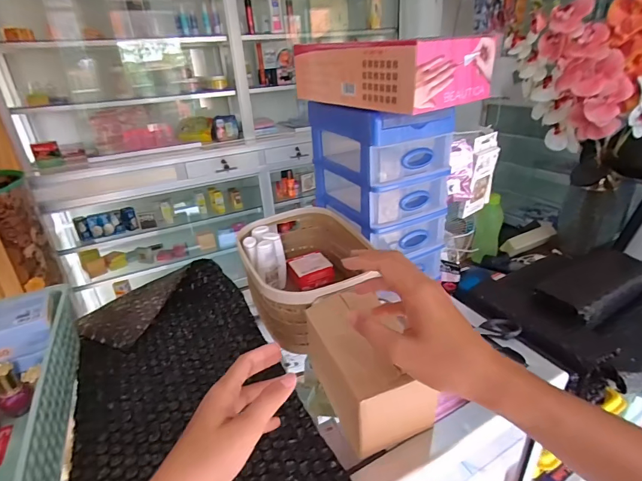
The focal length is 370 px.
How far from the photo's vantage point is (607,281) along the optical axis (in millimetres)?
627

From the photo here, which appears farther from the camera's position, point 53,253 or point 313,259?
point 53,253

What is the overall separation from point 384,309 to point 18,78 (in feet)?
6.222

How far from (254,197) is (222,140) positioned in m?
0.361

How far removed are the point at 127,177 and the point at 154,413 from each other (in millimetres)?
1494

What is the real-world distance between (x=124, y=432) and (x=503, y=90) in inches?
111.61

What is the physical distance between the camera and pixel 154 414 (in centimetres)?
39.5

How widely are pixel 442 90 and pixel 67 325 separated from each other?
20.06 inches

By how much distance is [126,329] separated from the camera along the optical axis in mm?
496

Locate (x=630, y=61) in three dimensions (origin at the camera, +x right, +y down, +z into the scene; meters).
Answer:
(0.680, -0.394, 0.805)

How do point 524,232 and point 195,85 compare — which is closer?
point 524,232

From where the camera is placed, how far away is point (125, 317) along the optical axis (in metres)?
0.519

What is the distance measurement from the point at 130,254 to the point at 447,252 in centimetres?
150.4

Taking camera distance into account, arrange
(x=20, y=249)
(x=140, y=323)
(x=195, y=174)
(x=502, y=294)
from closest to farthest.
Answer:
1. (x=140, y=323)
2. (x=502, y=294)
3. (x=20, y=249)
4. (x=195, y=174)

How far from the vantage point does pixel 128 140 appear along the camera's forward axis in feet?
5.367

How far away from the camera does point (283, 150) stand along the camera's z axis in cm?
177.0

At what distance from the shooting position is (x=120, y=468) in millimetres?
348

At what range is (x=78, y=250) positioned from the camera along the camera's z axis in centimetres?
167.0

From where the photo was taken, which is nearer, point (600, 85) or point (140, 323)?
point (140, 323)

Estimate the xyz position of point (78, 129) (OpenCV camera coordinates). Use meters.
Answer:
(-1.115, -0.510, 1.727)

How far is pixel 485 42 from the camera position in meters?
0.404

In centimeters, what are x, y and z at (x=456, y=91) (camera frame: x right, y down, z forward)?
(14.8, -16.3, 40.4)

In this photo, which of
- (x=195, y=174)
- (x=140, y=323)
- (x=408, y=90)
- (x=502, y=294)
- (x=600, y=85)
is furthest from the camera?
(x=195, y=174)
